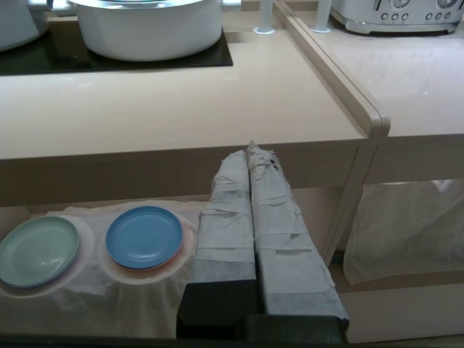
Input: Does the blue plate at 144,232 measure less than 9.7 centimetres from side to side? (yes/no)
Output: No
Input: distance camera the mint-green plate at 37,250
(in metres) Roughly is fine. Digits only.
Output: 0.77
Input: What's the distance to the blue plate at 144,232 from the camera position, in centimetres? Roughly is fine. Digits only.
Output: 81
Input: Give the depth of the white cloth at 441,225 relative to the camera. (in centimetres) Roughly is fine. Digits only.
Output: 77
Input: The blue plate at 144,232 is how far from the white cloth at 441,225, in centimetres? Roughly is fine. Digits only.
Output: 75
